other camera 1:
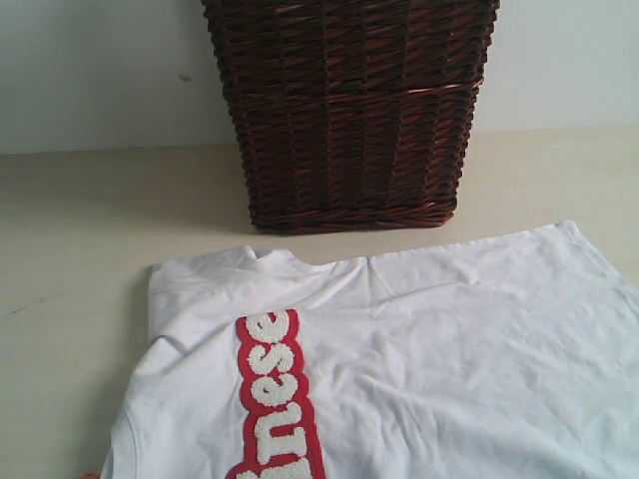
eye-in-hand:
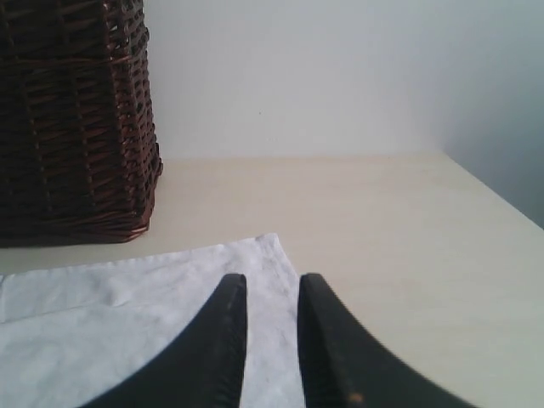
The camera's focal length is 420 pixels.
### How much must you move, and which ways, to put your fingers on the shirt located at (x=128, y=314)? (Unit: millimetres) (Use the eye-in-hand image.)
124 to the left, 167 down and 213 forward

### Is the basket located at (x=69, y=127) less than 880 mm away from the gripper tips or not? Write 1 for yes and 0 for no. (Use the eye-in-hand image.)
1

